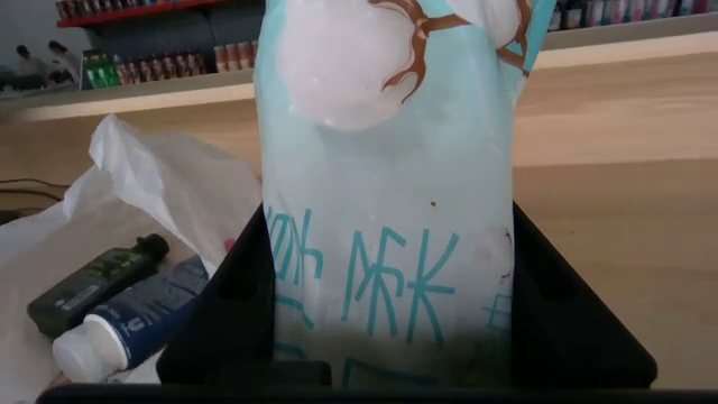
The z-distance from the camera to pixel x=692, y=260 is 31.7 cm.
The z-distance from the camera to pixel x=624, y=130 is 46.3 cm.
The z-distance from the camera to pixel x=28, y=277 is 32.6 cm.
The z-distance from the camera to pixel x=641, y=309 is 28.3 cm.
The z-distance from the camera to pixel x=102, y=236 is 38.1 cm.
The z-distance from the camera to pixel x=221, y=53 is 183.2 cm.
The estimated depth of pixel x=94, y=191 from the camera is 35.3 cm.
